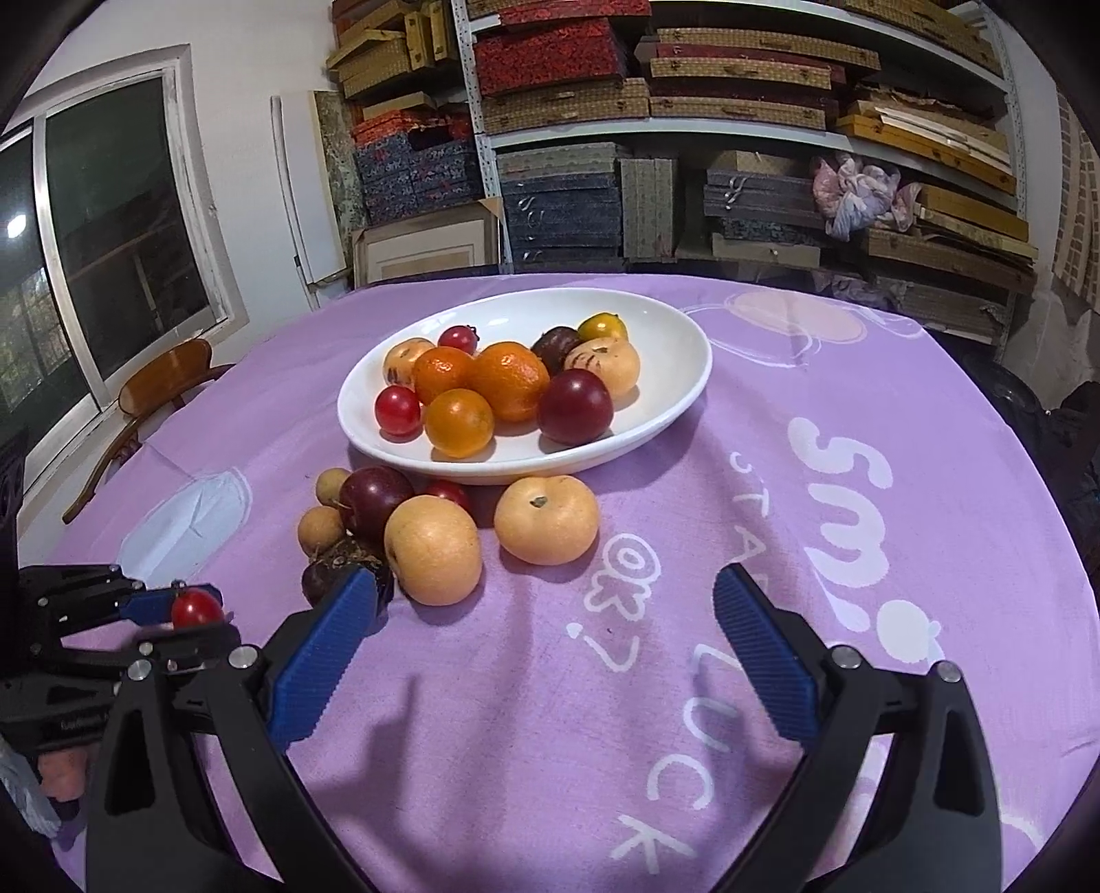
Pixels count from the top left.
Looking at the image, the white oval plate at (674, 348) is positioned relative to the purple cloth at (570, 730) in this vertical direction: up.
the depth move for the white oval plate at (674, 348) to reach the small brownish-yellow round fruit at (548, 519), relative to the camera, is closer
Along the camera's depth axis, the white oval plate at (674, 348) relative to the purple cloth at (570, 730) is farther.
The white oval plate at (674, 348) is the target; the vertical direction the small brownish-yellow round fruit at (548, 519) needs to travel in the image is up.
